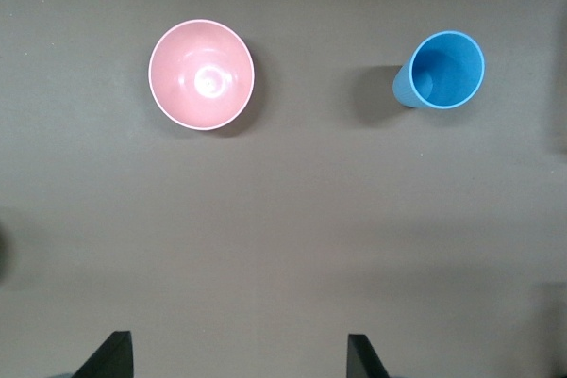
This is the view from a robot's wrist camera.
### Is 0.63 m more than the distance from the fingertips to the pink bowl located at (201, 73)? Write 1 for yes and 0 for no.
1

